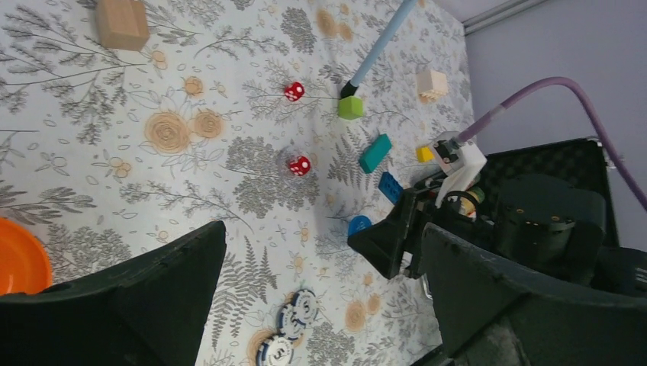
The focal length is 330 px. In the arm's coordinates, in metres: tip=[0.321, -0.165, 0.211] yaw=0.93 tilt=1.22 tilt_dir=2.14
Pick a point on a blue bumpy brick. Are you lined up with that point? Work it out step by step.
Blue bumpy brick: at (389, 187)
Going straight down, the gripper lands at: (166, 238)
Error right in the image ≈ 0.321 m
Error up in the image ≈ 0.088 m
Image right, in the arm's axes = (cos(yaw), sin(yaw)) = (cos(0.93), sin(0.93)) = (0.598, 0.802)
Image up, in the arm's axes = (-sin(yaw), cos(yaw)) = (-0.802, 0.598)
Move = error right × image right + error up × image up = 0.321 × (0.598, 0.802) + 0.088 × (-0.802, 0.598) = (0.121, 0.310) m
New position = tip + move = (0.321, -0.165) + (0.121, 0.310) = (0.442, 0.145) m
Length of the move = √(0.121² + 0.310²) = 0.333 m
Lined up (within 0.02 m)? 0.333 ≥ 0.02, so no
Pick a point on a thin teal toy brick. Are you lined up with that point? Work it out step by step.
Thin teal toy brick: at (374, 155)
Going straight down, the gripper lands at: (166, 238)
Error right in the image ≈ 0.279 m
Error up in the image ≈ 0.129 m
Image right, in the arm's axes = (cos(yaw), sin(yaw)) = (cos(0.93), sin(0.93)) = (0.598, 0.802)
Image up, in the arm's axes = (-sin(yaw), cos(yaw)) = (-0.802, 0.598)
Move = error right × image right + error up × image up = 0.279 × (0.598, 0.802) + 0.129 × (-0.802, 0.598) = (0.063, 0.301) m
New position = tip + move = (0.321, -0.165) + (0.063, 0.301) = (0.384, 0.136) m
Length of the move = √(0.063² + 0.301²) = 0.308 m
Lined up (within 0.02 m)? 0.308 ≥ 0.02, so no
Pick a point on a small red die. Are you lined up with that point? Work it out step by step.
Small red die: at (295, 91)
Going straight down, the gripper lands at: (166, 238)
Error right in the image ≈ 0.124 m
Error up in the image ≈ 0.177 m
Image right, in the arm's axes = (cos(yaw), sin(yaw)) = (cos(0.93), sin(0.93)) = (0.598, 0.802)
Image up, in the arm's axes = (-sin(yaw), cos(yaw)) = (-0.802, 0.598)
Move = error right × image right + error up × image up = 0.124 × (0.598, 0.802) + 0.177 × (-0.802, 0.598) = (-0.068, 0.205) m
New position = tip + move = (0.321, -0.165) + (-0.068, 0.205) = (0.253, 0.040) m
Length of the move = √((-0.068)² + 0.205²) = 0.216 m
Lined up (within 0.02 m)? 0.216 ≥ 0.02, so no
